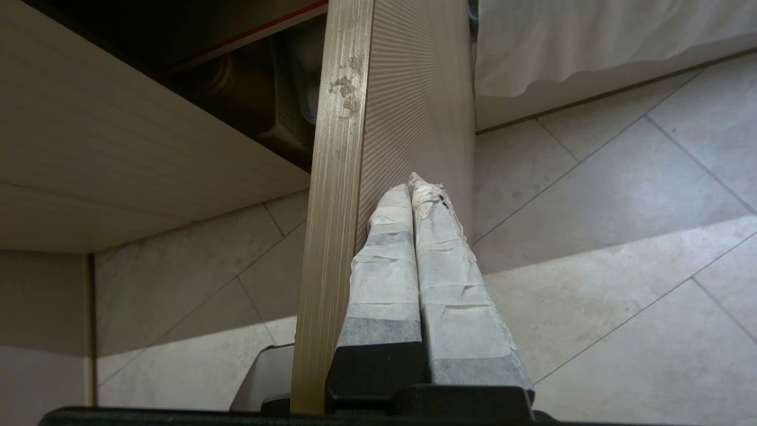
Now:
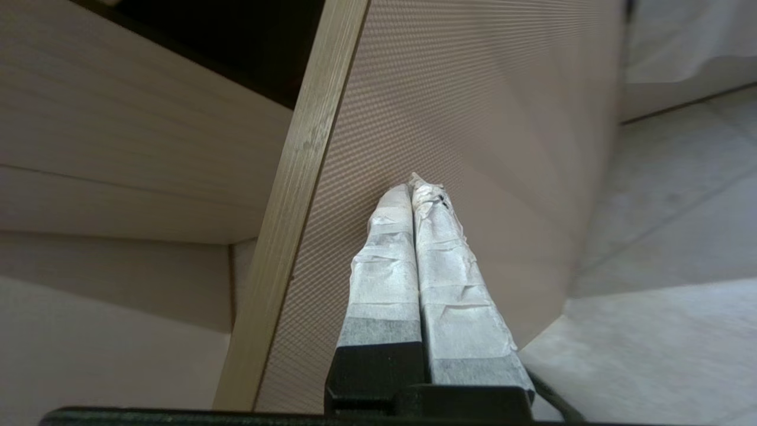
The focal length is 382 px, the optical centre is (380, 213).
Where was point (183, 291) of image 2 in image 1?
[22, 309]
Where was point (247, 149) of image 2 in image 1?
[119, 132]
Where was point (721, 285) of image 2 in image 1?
[550, 263]
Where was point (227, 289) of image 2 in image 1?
[85, 305]
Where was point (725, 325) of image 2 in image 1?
[554, 294]
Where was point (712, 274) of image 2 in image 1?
[544, 254]
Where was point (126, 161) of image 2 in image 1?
out of view
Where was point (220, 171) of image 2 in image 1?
[83, 157]
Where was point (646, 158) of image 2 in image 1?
[496, 162]
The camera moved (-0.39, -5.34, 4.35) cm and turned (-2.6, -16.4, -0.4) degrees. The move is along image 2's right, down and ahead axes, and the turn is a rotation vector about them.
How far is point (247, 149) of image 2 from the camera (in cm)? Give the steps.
In image 1: (119, 132)
Lens distortion: small
Corrected for the turn = (119, 132) rotated by (2.6, 16.4, 0.4) degrees = (255, 124)
Parallax in y = 124 − 149 = -25 px
Pixels from centre = 124 − 213 = -89 px
Depth = (focal length × move down − pixels from centre × move ahead) / parallax = (382 × (-5.34) − (-89) × 4.35) / (-25) = (-2039.88 − (-387.15)) / (-25) = -1652.73 / (-25) = 66.1 cm
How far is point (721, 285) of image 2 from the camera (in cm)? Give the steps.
In image 1: (550, 263)
Lens distortion: small
Corrected for the turn = (550, 263) rotated by (2.6, 16.4, 0.4) degrees = (703, 255)
Parallax in y = 255 − 285 = -30 px
Pixels from centre = 255 − 213 = 42 px
Depth = (focal length × move down − pixels from centre × move ahead) / parallax = (382 × (-5.34) − 42 × 4.35) / (-30) = (-2039.88 − 182.7) / (-30) = -2222.58 / (-30) = 74.1 cm
